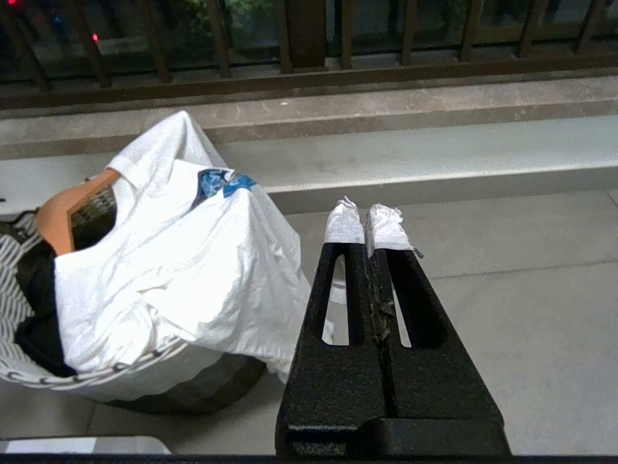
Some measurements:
depth to point (35,242) - 0.625m
deeper of point (548,273) and point (249,310) - point (548,273)
point (548,273) to point (130,300) dist - 0.819m
